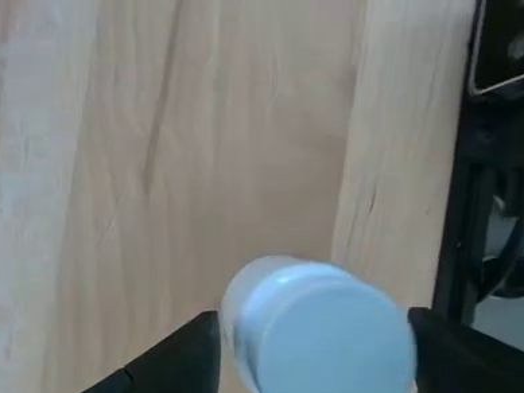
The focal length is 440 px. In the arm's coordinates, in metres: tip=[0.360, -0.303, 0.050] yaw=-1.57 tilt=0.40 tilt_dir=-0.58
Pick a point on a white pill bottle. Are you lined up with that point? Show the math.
White pill bottle: at (317, 351)
Where the gripper would land: (310, 322)
Gap right in the image ≈ -0.005 m
Gap up in the image ≈ -0.003 m
Image right, in the arm's axes = (cos(yaw), sin(yaw)) = (cos(-1.57), sin(-1.57)) = (0.001, -1.000)
Image up, in the arm's axes = (-sin(yaw), cos(yaw)) = (1.000, 0.001)
Move = gap right × image right + gap up × image up = -0.005 × (0.001, -1.000) + (-0.003) × (1.000, 0.001) = (-0.003, 0.005) m
New position = tip + move = (0.360, -0.303) + (-0.003, 0.005) = (0.357, -0.298) m
Distance to move = √((-0.003)² + 0.005²) = 0.006 m
Lined up (within 0.02 m)? 0.006 < 0.02, so yes
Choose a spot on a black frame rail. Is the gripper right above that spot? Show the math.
Black frame rail: at (511, 202)
Where the gripper would land: (310, 322)
Gap right in the image ≈ 0.087 m
Gap up in the image ≈ 0.034 m
Image right, in the arm's axes = (cos(yaw), sin(yaw)) = (cos(-1.57), sin(-1.57)) = (0.001, -1.000)
Image up, in the arm's axes = (-sin(yaw), cos(yaw)) = (1.000, 0.001)
Move = gap right × image right + gap up × image up = 0.087 × (0.001, -1.000) + 0.034 × (1.000, 0.001) = (0.034, -0.087) m
New position = tip + move = (0.360, -0.303) + (0.034, -0.087) = (0.394, -0.390) m
Distance to move = √(0.034² + (-0.087)²) = 0.093 m
Lined up (within 0.02 m)? 0.093 ≥ 0.02, so no
